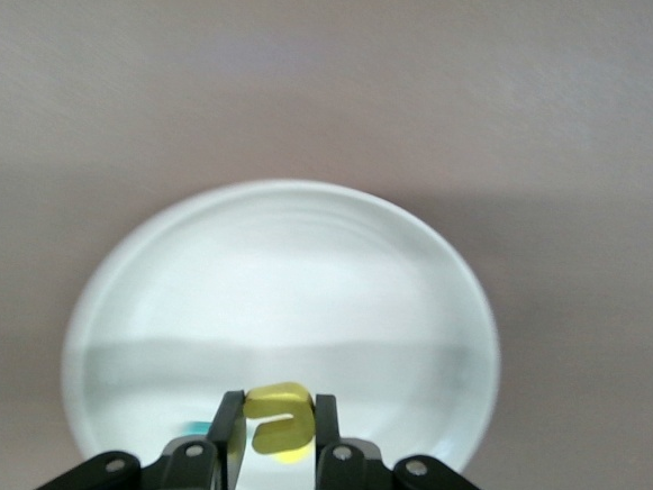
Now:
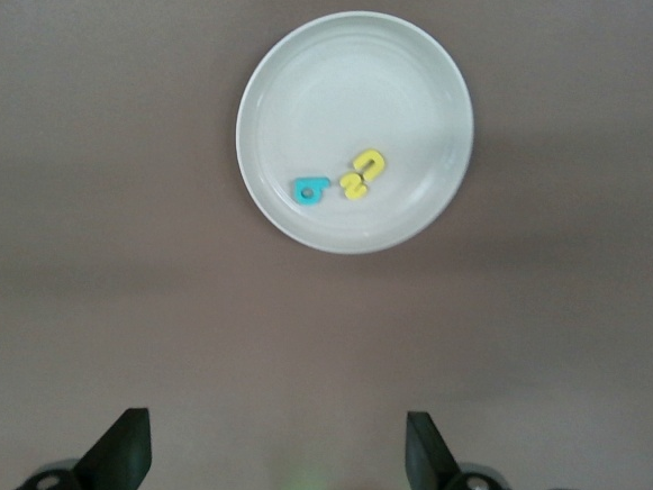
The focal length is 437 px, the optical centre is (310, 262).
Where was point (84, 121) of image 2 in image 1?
out of view
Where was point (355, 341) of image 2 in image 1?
out of view
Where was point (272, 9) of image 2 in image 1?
[164, 153]
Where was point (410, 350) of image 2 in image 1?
out of view
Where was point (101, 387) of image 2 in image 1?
out of view
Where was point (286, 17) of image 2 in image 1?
[188, 168]
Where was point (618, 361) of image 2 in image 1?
out of view
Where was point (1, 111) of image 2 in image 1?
out of view
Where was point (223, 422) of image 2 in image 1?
out of view
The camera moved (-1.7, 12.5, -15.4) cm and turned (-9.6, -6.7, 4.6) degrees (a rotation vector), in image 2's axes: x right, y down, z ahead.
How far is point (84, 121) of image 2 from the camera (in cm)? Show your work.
Match in image 1: out of view, so can't triangulate
Depth by eye ~ 37.9 cm
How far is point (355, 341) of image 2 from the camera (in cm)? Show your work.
Match in image 1: out of view, so can't triangulate
Depth by eye ~ 47.8 cm
